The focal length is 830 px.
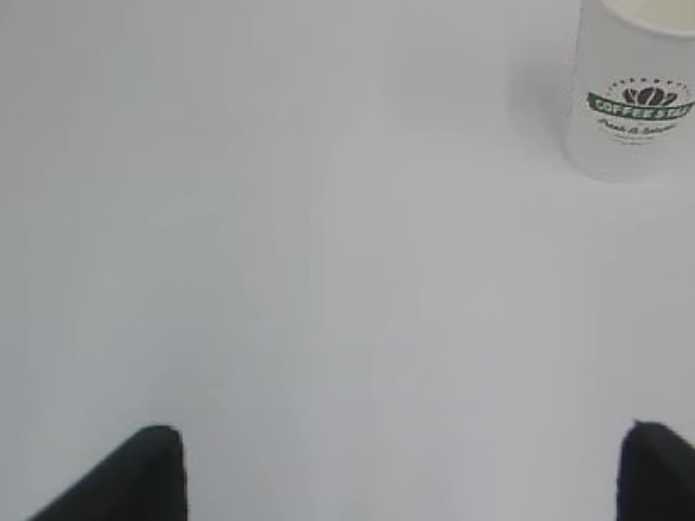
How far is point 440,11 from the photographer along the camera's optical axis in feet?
1.713

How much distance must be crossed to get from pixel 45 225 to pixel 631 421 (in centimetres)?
27.8

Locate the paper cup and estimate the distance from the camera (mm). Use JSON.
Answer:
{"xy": [658, 48], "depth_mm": 343}

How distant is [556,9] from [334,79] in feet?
0.512

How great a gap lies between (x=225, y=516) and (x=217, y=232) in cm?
14.1

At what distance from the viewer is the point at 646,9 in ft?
1.300

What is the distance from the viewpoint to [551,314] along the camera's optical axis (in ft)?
1.228

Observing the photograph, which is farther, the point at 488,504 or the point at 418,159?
the point at 418,159

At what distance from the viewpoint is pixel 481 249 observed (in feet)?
1.306

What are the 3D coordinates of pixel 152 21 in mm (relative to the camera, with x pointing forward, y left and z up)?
(506, 115, 142)

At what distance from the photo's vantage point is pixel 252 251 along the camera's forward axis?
0.394 metres

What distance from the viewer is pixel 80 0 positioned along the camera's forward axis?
0.517 meters

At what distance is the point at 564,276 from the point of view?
38.8 cm

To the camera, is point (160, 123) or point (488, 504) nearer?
point (488, 504)

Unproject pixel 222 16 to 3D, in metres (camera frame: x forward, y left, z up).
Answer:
(0.512, 0.075, 0.147)

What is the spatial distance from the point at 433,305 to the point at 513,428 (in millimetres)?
68

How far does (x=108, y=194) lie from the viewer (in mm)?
415
